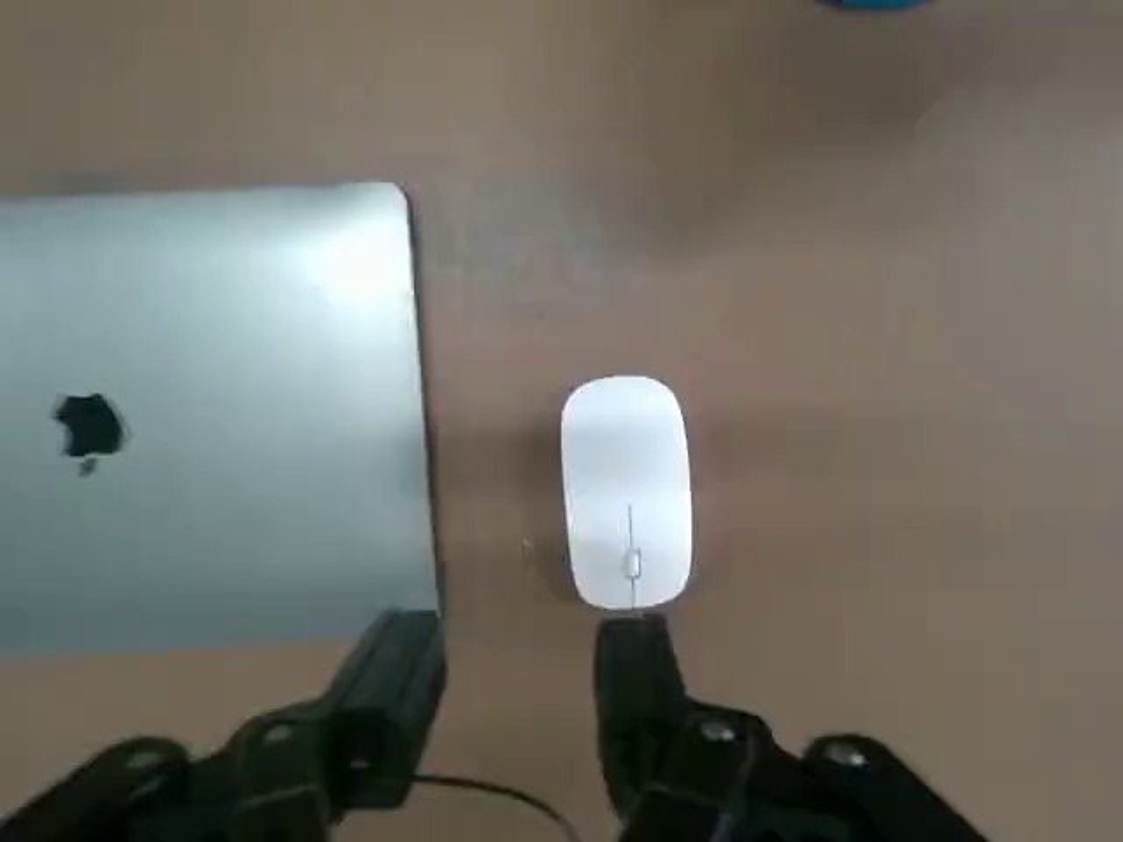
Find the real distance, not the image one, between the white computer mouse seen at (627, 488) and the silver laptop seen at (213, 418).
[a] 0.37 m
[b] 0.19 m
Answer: b
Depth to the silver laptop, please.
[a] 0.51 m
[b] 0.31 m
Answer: b
